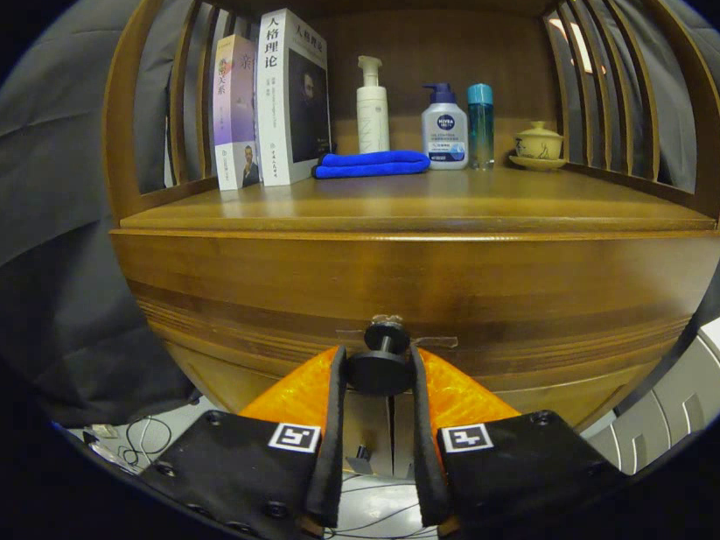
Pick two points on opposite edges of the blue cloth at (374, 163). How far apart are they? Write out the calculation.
Actual span ≈ 13.5 cm
Opposite edges: (315, 167), (429, 160)
Apparent span = √((429 − 315)² + (167 − 160)²) = 114 px
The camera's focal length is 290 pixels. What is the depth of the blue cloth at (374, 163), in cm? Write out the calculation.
Depth = focal length × actual span / apparent span = 290 × 13.5 / 114 = 34.3 cm
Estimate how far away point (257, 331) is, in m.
0.18
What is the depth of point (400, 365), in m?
0.12
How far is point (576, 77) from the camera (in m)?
0.32
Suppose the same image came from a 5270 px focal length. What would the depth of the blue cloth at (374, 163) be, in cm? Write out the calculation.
Depth = focal length × actual span / apparent span = 5270 × 13.5 / 114 = 624.1 cm
